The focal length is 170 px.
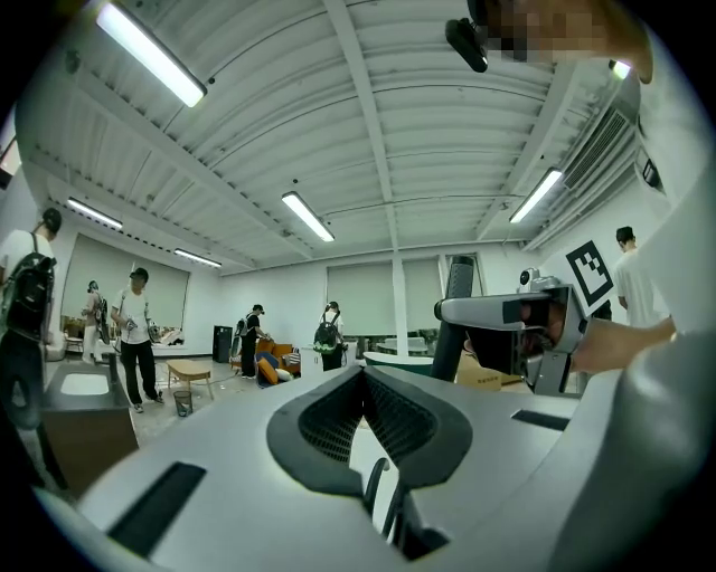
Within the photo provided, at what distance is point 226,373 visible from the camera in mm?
2903

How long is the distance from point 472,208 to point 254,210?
11.026 ft

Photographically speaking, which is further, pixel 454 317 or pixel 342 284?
pixel 342 284

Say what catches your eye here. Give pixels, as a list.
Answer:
- held shower head handle (458,324)

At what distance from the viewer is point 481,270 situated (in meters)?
3.05

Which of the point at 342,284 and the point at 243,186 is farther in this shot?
the point at 342,284

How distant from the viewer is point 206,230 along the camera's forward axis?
2.55 metres

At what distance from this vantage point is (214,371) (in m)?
2.84

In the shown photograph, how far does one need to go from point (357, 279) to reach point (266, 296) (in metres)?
2.49

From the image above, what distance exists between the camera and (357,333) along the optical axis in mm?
3549

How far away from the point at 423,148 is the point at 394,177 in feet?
1.64

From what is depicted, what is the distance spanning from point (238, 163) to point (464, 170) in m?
2.62

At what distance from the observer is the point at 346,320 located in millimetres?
3662

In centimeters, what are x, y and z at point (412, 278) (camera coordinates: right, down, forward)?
(112.6, -15.2, 350.7)

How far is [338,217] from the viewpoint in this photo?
262.7 cm

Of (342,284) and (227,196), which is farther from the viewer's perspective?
(342,284)

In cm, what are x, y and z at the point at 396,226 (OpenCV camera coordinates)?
(66.8, -107.5, 290.4)

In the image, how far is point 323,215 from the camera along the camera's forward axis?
7.377 feet
